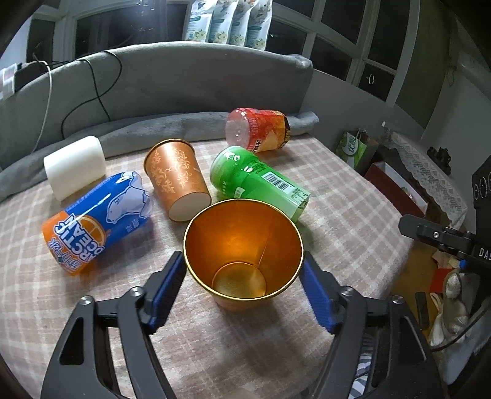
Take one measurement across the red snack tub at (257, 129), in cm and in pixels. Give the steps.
Actual span ≈ 12.1 cm
Opposite edges: (224, 128), (290, 134)
Span in the image = √((290 - 224)² + (134 - 128)²) = 66 px
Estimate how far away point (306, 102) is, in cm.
46.8
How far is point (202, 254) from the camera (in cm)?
13.2
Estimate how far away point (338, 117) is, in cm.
57.2
